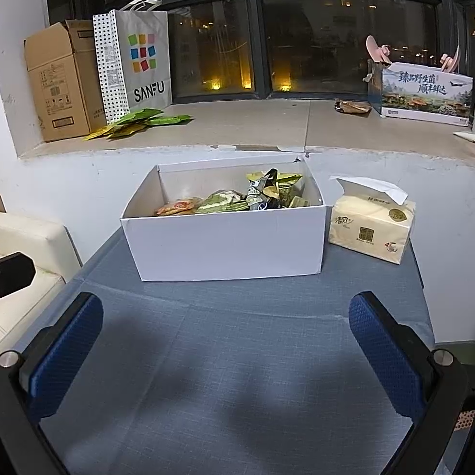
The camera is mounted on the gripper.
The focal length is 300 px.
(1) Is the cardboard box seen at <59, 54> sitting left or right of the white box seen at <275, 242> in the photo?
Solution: Left
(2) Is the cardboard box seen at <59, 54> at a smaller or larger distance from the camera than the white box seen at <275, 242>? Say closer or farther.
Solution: Farther
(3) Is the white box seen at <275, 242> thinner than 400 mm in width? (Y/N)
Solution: Y
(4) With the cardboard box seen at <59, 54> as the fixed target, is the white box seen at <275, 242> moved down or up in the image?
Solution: Up
